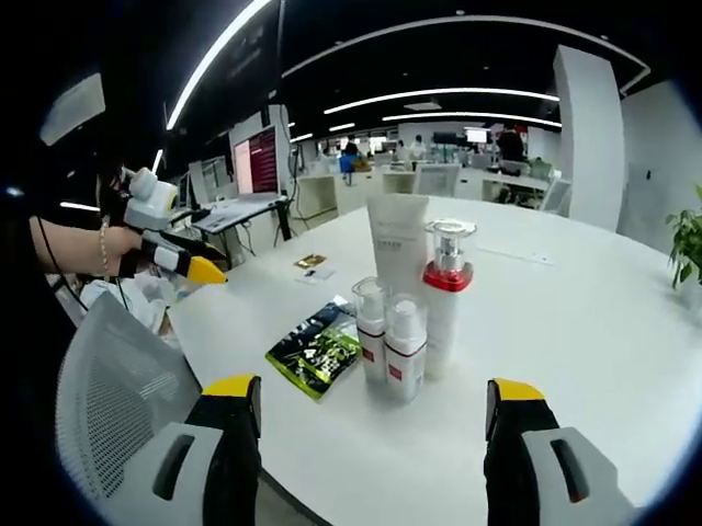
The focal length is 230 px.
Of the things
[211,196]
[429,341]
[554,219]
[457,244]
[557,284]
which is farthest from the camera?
[211,196]

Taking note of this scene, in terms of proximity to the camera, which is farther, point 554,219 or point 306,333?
point 554,219

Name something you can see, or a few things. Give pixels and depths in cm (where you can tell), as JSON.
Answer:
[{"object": "flat green-black sachet", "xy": [318, 351], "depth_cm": 28.2}, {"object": "white tube", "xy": [397, 242], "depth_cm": 20.2}, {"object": "red-collared pump bottle", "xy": [444, 296], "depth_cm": 18.1}, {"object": "white round table", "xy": [572, 330]}]

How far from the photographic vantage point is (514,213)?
80.0cm

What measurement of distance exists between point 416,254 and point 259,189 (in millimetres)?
720

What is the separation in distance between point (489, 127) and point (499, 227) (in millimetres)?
5023

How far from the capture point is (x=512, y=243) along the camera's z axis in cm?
52.9

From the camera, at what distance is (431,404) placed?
20.4 centimetres

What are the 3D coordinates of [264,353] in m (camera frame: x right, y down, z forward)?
(-0.141, 0.114, 0.291)

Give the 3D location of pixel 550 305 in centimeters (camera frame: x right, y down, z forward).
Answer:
(31.8, 5.5, 29.9)

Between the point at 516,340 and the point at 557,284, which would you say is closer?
the point at 516,340

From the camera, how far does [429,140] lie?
462.3 cm

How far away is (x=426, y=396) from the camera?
214 mm

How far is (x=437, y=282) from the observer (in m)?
0.181

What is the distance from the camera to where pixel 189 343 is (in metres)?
0.308

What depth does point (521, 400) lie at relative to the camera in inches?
2.77

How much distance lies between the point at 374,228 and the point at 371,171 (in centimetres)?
278.5

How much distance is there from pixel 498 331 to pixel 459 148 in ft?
16.597
